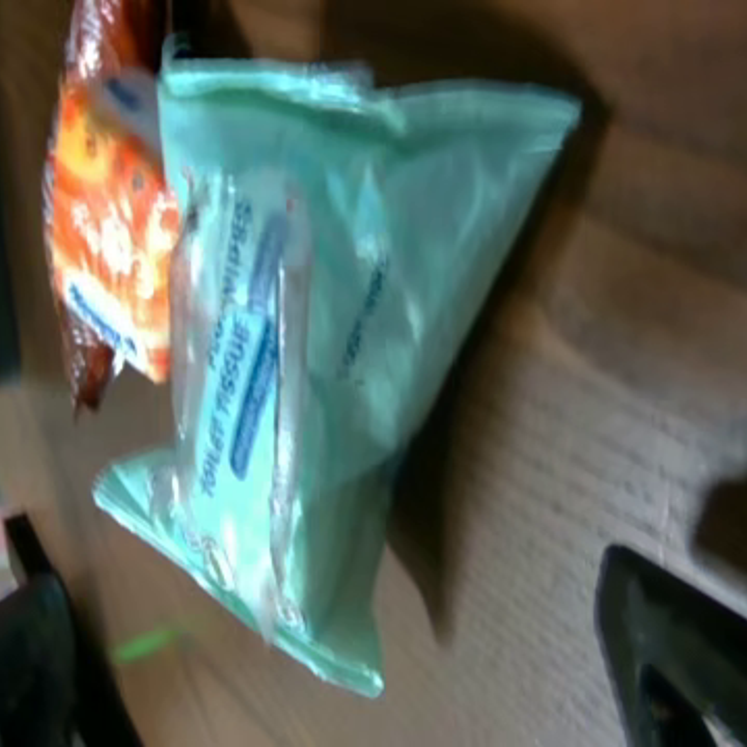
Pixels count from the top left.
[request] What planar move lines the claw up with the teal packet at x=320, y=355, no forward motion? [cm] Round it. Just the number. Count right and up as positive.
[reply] [+0, +3]
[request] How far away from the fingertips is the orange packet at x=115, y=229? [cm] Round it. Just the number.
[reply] 11
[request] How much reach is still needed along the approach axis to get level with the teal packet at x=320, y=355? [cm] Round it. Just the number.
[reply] 3
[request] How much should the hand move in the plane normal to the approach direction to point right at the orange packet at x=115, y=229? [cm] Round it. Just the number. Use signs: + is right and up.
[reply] [-5, +3]
